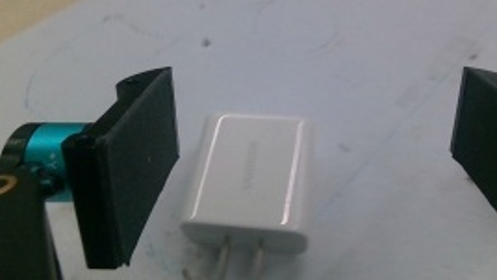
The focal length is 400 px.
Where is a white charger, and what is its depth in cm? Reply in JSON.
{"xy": [251, 178], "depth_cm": 15.1}
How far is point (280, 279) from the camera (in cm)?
15.5
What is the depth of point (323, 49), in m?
0.229
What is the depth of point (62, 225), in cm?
17.0
